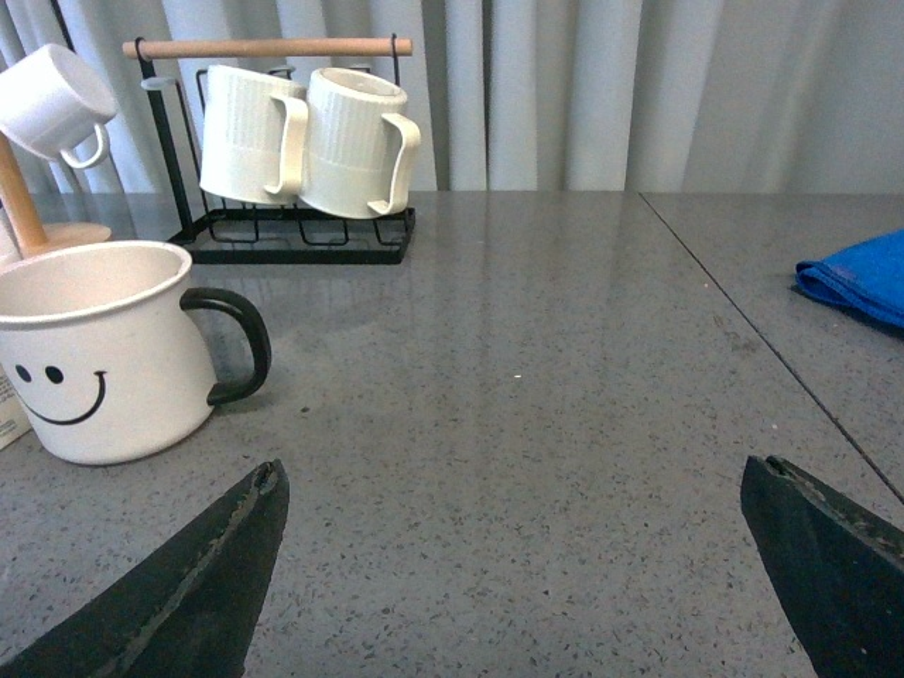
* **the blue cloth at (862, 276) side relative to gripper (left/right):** right
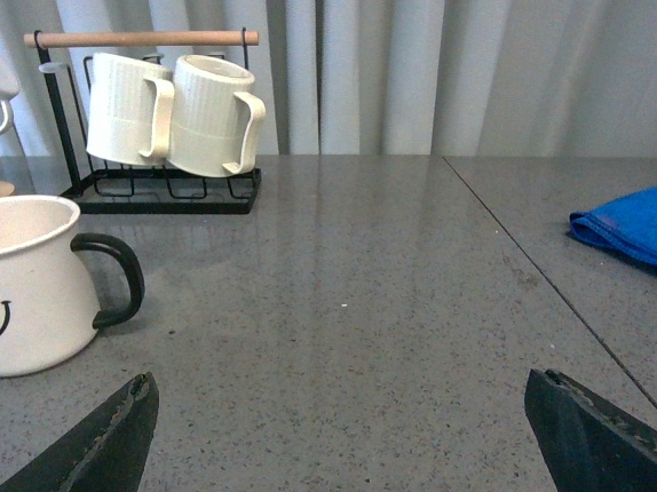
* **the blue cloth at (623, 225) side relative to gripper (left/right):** right
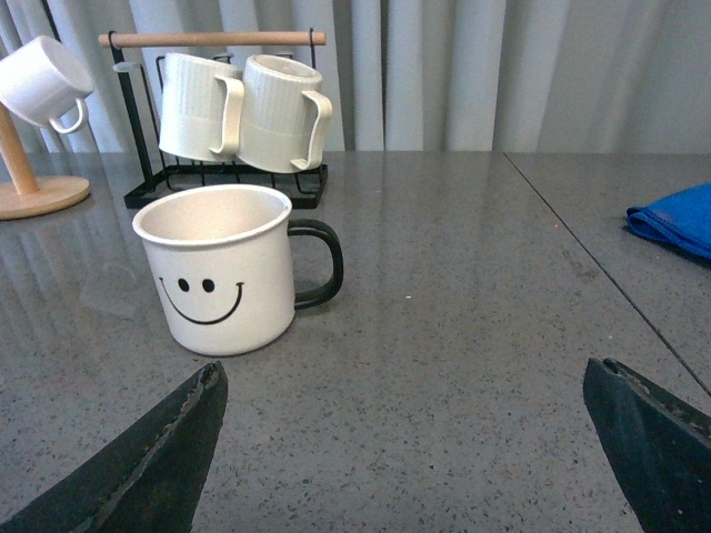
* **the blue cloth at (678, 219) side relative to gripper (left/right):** right
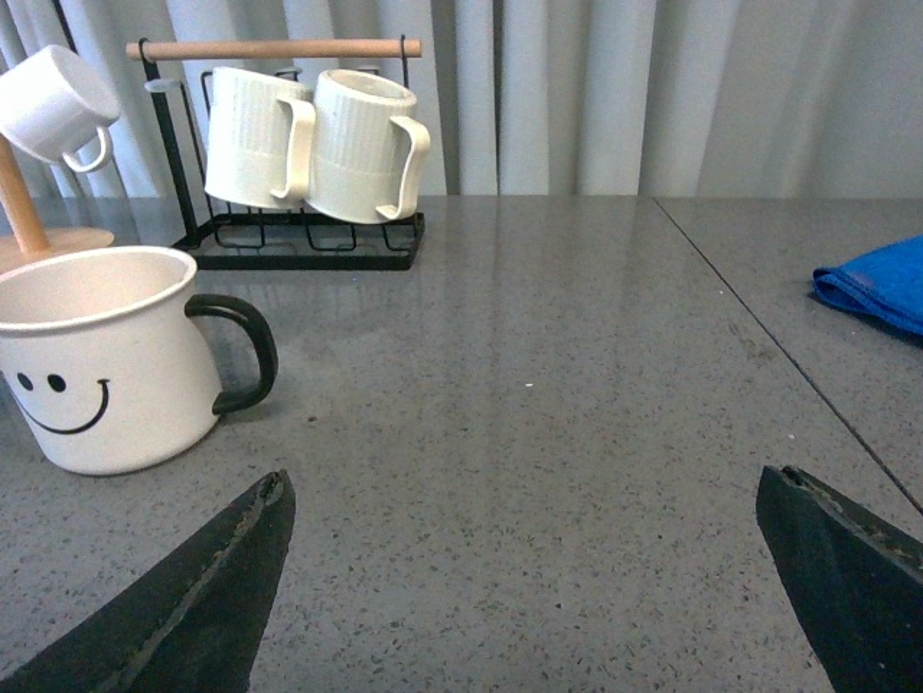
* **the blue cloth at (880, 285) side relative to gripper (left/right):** right
